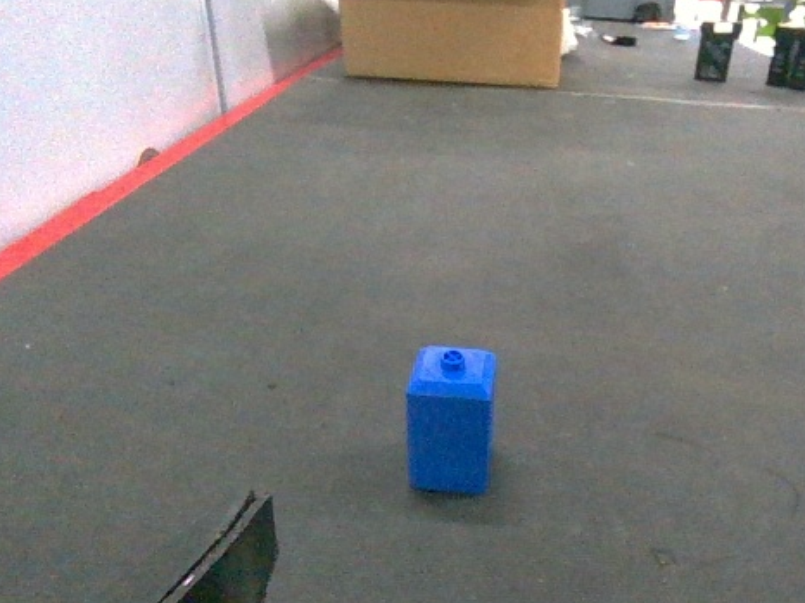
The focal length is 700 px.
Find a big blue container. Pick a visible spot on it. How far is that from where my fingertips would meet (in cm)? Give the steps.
Where the fingertips would meet: at (566, 498), depth ≈ 10.0 cm
Big blue container: at (451, 387), depth ≈ 36.5 cm
Ahead = object depth - fingertip depth = 36.5 - 10.0 = 26.5 cm
Right of the fingertips ≈ -3.7 cm
Down from the fingertips ≈ 0.2 cm
Total distance = √(ahead² + right² + down²) = √(26.5² + (-3.7)² + 0.2²) = 26.8 cm
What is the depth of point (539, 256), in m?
0.697
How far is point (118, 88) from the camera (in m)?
0.867
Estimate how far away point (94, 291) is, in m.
0.597
